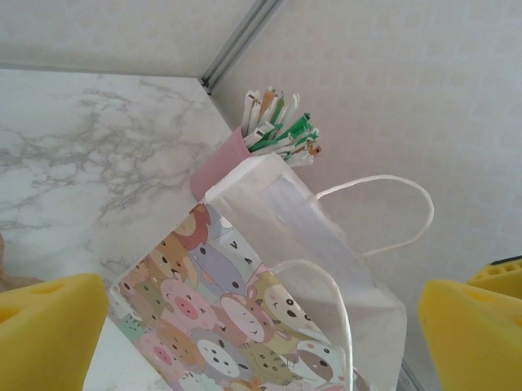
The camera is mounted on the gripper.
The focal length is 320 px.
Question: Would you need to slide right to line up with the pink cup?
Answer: No

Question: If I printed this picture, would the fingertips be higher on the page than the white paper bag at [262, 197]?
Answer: No

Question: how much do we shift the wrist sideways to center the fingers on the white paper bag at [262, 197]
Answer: Left 0.3 centimetres

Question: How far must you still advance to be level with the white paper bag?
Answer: 23.1 centimetres

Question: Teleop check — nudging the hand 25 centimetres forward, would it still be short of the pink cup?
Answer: Yes

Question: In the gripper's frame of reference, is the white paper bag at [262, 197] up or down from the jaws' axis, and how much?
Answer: Down 10.1 centimetres

